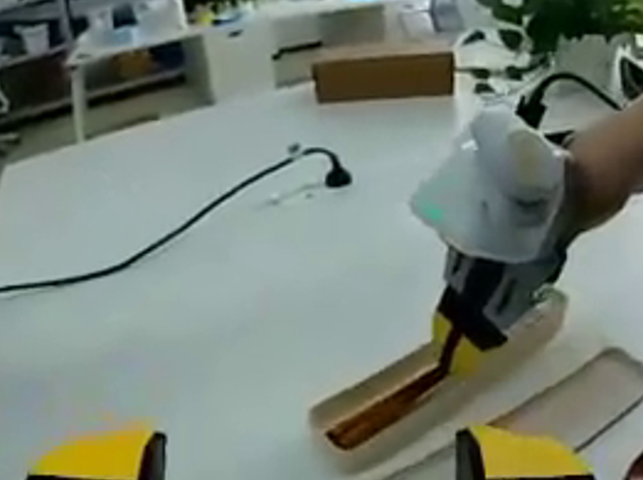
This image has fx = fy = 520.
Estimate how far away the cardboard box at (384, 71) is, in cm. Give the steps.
Actual span ~ 29.4 cm
Endpoints: (313, 76), (451, 67)
Span in the image = sqrt((451 - 313)**2 + (76 - 67)**2) = 138 px
Distance = focal length * actual span / span in the image = 520 * 29.4 / 138 = 110.8 cm
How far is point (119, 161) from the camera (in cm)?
95.0
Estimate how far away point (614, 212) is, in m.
0.286
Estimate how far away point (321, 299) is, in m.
0.496
